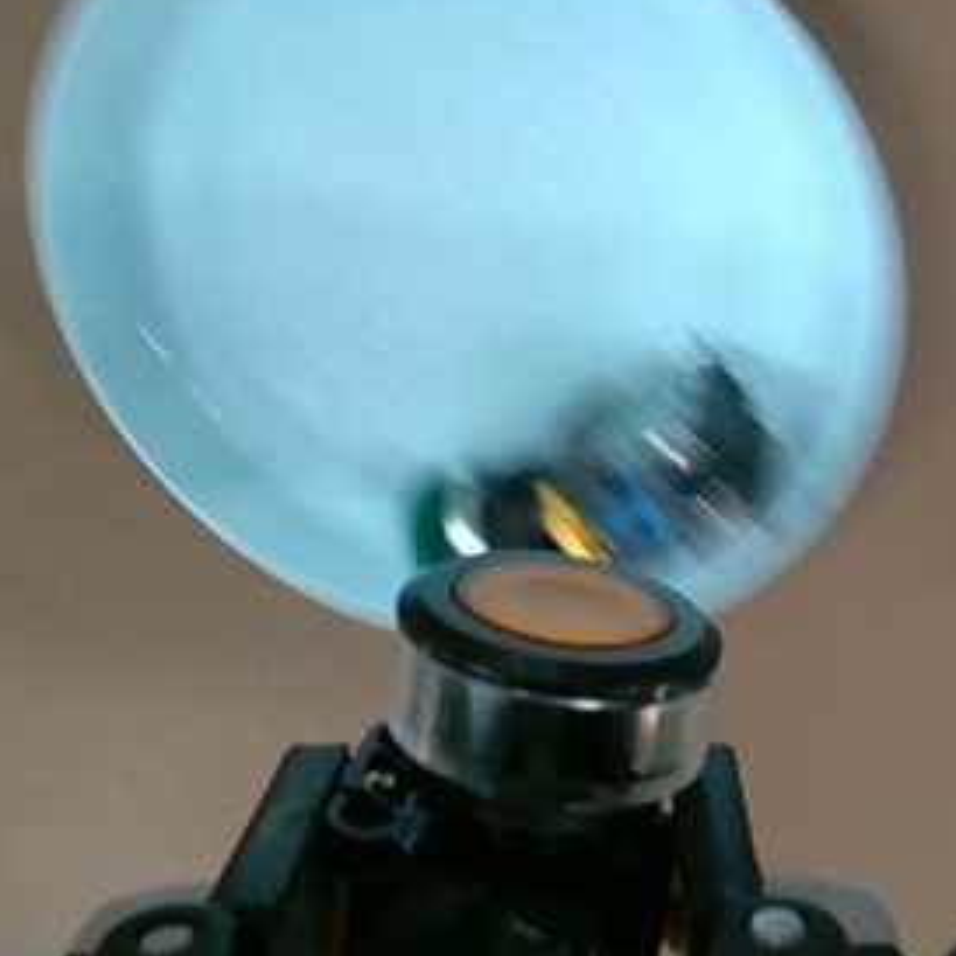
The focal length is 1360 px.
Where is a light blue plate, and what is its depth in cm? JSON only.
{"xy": [418, 127], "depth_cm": 28.5}
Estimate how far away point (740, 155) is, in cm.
27.3
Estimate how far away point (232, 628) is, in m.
0.361
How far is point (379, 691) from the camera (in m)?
0.361
